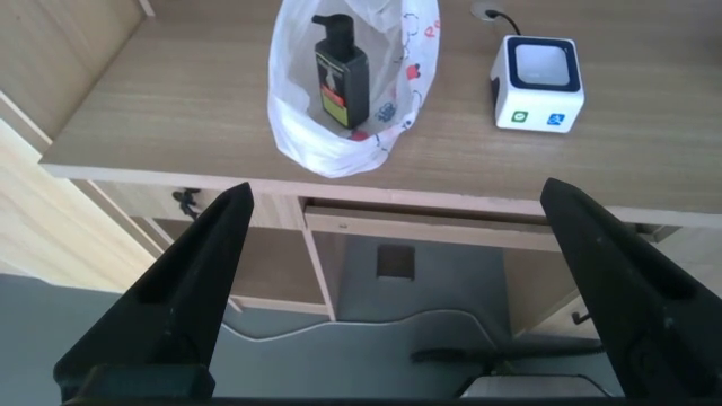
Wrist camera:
- distance camera the point at x=269, y=209
A: 80.5 cm
B: 51.8 cm
- B
- What's the depth to the point at x=195, y=61?
A: 38.1 cm
B: 26.0 cm
C: 55.9 cm
- C
- What's the depth of the point at x=692, y=355 in this frame?
A: 2.2 cm
B: 4.6 cm
C: 3.2 cm
D: 6.7 cm
- D
- Taking depth into account, what's the distance between the point at x=661, y=99 and the point at x=574, y=364?
A: 19.8 cm
B: 10.3 cm
C: 38.3 cm
D: 73.9 cm
- D
